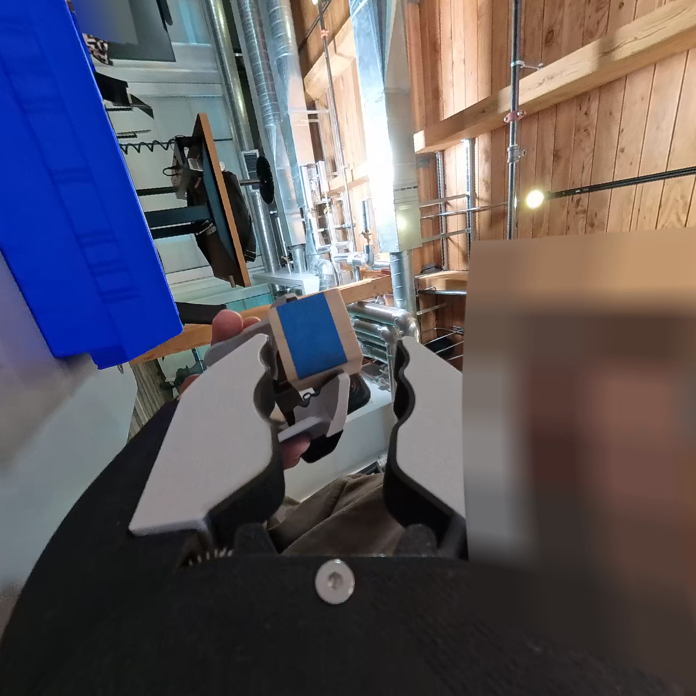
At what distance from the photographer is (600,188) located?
2.19 meters

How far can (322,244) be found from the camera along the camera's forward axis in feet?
16.39

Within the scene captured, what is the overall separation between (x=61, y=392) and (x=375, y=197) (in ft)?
9.83

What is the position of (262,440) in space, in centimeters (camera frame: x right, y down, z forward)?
(-2.1, 2.3, 7.8)

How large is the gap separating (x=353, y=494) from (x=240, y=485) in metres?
0.35

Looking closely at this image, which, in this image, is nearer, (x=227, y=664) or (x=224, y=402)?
(x=227, y=664)

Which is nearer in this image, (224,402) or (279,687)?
(279,687)

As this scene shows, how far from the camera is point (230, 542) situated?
65mm

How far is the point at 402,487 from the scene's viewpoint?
7.0 centimetres

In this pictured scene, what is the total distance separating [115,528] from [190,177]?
211.0 cm

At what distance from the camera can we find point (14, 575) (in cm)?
14.2

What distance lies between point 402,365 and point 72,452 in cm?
27.1

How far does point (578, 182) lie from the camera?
232.8 cm

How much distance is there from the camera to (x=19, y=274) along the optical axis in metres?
0.25

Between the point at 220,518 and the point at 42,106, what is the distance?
33.6 centimetres

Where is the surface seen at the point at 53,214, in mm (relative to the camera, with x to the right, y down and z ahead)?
(-229, -102, 249)

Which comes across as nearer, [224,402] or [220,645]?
[220,645]

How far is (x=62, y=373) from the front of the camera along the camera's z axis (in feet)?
0.89

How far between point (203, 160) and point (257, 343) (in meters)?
1.82

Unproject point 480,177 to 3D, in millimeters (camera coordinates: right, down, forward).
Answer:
(1158, -1486, 2968)

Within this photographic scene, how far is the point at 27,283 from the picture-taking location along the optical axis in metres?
0.25
